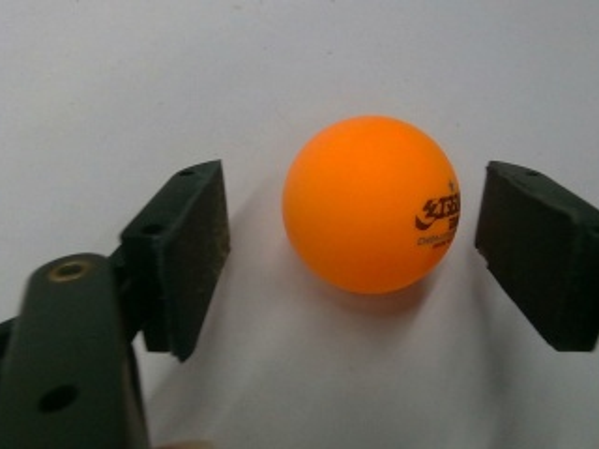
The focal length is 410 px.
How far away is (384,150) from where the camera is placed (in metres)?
0.08

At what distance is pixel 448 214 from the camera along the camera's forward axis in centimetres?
7.7

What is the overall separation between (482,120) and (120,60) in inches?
4.70

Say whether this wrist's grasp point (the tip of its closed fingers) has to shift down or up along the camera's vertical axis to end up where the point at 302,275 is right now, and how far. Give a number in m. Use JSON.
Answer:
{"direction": "down", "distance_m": 0.018}

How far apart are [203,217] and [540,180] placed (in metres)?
0.07

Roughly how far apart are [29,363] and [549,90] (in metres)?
0.16

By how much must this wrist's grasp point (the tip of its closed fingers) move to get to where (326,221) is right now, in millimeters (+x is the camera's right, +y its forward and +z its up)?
(-7, -30, -4)

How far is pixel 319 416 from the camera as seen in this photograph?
0.302ft

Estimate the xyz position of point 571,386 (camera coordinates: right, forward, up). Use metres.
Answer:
(0.068, 0.096, -0.040)

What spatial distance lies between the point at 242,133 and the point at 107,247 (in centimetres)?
4.9

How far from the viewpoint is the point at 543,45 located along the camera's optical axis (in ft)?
0.48

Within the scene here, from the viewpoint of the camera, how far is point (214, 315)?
101 millimetres

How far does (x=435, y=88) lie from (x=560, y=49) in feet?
0.19

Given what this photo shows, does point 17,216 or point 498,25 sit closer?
point 17,216

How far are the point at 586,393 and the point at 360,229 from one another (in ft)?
0.25

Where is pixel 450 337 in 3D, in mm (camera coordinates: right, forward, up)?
(38, 100, -29)

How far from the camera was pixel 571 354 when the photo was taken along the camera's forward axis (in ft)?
0.32

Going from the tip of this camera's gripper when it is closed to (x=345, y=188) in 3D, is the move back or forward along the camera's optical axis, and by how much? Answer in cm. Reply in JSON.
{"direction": "back", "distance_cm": 3.2}

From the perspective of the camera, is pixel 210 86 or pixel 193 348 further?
pixel 210 86

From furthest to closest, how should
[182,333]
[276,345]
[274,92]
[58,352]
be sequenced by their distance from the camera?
[274,92] → [276,345] → [182,333] → [58,352]

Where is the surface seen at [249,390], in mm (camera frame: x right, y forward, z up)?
(-11, 94, -38)

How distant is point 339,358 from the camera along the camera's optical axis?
0.10m

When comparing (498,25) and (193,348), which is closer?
(193,348)

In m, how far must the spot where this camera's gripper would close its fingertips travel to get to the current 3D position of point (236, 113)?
0.05

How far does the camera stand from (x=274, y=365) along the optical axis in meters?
0.10

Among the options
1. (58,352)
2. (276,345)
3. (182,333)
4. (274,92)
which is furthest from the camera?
(274,92)

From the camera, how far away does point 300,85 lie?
133 millimetres
